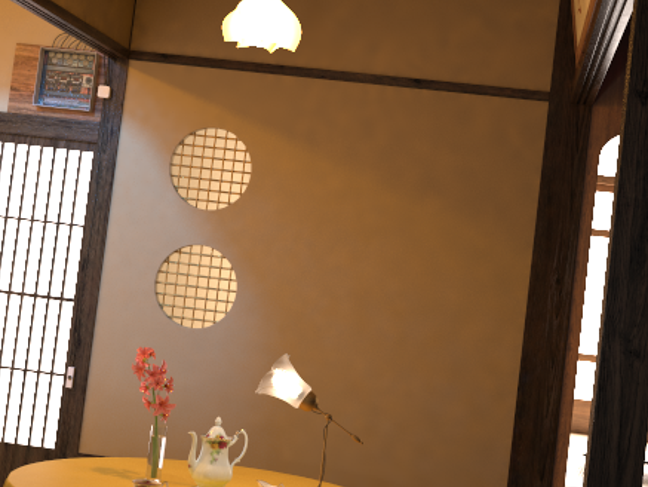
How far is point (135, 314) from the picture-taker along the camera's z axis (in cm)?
668

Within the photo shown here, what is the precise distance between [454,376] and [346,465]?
0.69 m

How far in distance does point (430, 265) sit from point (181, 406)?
1430 mm

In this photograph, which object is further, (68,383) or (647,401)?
(68,383)

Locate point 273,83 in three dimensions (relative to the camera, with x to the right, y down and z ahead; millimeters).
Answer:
(-254, -806, 6622)

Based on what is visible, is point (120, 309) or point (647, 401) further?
point (120, 309)

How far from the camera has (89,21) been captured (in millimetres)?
6108

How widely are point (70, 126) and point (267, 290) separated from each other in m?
1.32

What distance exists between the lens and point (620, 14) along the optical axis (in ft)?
14.2

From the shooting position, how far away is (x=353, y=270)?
21.4 ft

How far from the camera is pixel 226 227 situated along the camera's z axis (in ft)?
21.7

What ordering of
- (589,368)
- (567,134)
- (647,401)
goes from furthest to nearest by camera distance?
(589,368) > (567,134) > (647,401)

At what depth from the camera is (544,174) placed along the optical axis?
6404 millimetres

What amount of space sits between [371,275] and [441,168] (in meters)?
0.63

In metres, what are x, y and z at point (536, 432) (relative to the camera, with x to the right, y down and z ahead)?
(1.03, 0.91, 6.37)

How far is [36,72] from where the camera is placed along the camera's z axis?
680cm

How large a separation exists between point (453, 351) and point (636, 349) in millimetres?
3936

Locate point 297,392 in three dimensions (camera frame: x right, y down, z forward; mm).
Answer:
(-113, 635, 5651)

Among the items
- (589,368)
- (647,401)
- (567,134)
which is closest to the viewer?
(647,401)

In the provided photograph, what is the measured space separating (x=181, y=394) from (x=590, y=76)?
102 inches

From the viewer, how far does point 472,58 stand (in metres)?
6.48

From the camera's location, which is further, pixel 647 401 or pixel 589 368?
pixel 589 368

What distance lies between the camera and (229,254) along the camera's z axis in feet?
21.7
